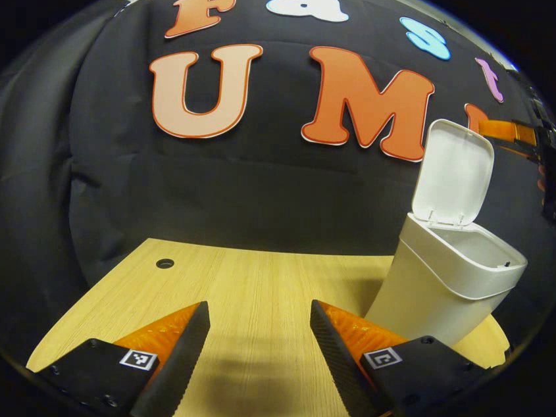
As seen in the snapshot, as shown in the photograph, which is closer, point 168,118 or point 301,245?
point 168,118

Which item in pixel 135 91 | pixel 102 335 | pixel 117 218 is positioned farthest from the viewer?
pixel 117 218

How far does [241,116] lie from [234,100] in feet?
0.16

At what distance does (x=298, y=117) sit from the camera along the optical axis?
17.98 inches

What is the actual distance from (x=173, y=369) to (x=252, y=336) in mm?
376

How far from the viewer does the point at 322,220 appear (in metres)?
0.59

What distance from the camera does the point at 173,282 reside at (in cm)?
48.3

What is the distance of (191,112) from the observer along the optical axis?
431 millimetres

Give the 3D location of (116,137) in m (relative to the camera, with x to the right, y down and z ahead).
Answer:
(-0.437, -0.234, 0.423)

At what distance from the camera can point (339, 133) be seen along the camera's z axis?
1.557 feet

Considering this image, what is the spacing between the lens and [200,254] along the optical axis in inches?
24.23

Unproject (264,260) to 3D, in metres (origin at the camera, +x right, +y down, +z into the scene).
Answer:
(-0.039, 0.180, 0.627)

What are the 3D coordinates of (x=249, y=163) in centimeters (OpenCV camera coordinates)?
(-6.9, -12.8, 50.9)

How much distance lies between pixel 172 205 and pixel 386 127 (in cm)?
64.2

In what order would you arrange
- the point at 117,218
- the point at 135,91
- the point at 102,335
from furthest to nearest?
the point at 117,218 > the point at 135,91 > the point at 102,335

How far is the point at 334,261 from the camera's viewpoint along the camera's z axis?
0.64 meters

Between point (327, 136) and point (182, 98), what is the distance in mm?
369

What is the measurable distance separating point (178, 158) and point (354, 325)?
1.785 ft

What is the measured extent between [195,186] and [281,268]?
36.4cm

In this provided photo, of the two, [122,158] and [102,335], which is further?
[122,158]

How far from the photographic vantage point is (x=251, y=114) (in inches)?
17.65

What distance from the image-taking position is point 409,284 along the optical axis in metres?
0.26
